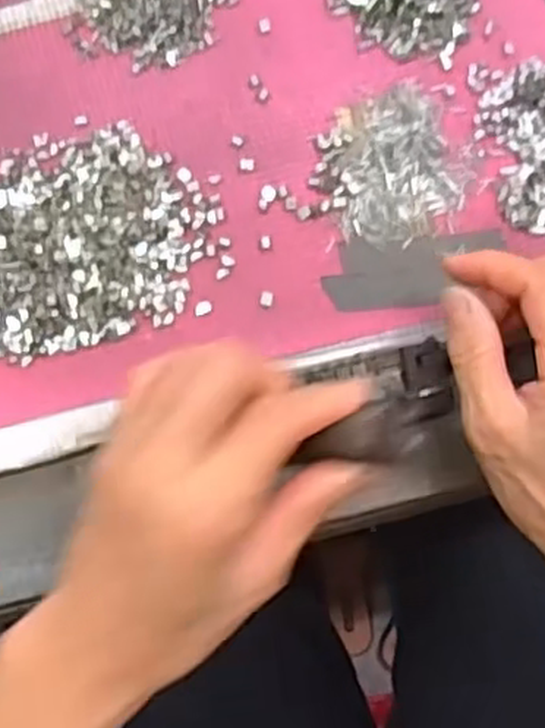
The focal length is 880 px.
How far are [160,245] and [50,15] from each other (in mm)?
143

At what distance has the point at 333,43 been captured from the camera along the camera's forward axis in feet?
1.49

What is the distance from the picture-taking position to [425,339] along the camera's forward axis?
0.41m

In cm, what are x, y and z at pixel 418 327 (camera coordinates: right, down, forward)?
(6.8, -1.7, 41.4)

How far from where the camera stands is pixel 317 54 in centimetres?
45.4

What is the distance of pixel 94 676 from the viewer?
28.9 centimetres

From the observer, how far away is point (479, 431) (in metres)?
0.35

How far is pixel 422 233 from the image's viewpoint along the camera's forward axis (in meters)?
0.43

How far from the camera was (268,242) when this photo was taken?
1.395 ft

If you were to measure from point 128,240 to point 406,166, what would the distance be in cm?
13.9

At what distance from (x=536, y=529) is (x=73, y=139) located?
0.28m

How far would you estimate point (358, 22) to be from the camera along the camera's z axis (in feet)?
1.50

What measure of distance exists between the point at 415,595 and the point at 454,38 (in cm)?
34.6

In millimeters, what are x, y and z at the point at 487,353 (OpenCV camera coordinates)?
(87, -4, 359)

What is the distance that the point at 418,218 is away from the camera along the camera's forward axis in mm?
429

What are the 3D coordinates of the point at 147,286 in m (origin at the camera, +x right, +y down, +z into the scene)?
(-0.059, -0.036, 0.416)

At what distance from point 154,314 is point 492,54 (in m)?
0.22

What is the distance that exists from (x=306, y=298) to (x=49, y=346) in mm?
123
